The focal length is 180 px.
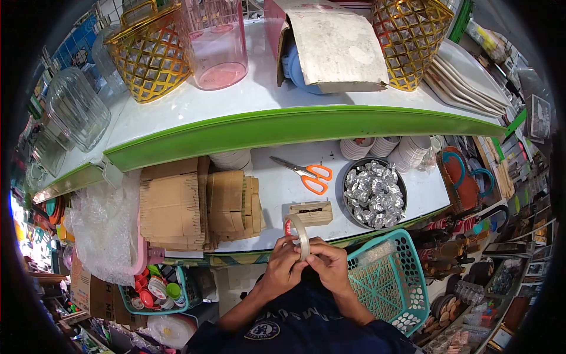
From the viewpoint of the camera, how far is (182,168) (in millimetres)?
336

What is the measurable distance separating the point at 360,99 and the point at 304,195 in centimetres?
35.7

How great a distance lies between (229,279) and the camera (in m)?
1.246

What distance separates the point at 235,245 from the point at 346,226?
302 mm

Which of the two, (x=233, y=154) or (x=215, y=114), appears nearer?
(x=215, y=114)

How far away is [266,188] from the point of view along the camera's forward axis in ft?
1.629

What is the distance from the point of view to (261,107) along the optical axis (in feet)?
0.499

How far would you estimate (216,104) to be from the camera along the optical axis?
153 millimetres

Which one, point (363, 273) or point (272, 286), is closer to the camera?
point (272, 286)

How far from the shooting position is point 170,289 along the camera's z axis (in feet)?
1.865

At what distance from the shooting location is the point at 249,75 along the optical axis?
0.176 meters

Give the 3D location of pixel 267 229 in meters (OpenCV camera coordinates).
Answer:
(-0.051, 0.140, 0.451)

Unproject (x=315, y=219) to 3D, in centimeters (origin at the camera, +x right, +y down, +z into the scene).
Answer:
(6.7, 10.4, 41.2)

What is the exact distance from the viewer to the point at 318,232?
453 millimetres

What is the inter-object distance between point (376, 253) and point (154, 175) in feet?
2.380

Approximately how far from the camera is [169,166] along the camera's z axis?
0.333 metres

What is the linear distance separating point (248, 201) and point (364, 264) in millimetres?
470

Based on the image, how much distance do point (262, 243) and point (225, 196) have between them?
0.513 feet

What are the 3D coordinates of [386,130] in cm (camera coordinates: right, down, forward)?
(11.9, -5.4, 18.7)

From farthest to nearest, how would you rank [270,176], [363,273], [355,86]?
1. [363,273]
2. [270,176]
3. [355,86]

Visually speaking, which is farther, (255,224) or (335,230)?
(335,230)

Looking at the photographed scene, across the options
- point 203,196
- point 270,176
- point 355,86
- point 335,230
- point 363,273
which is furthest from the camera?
point 363,273

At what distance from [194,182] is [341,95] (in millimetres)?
309
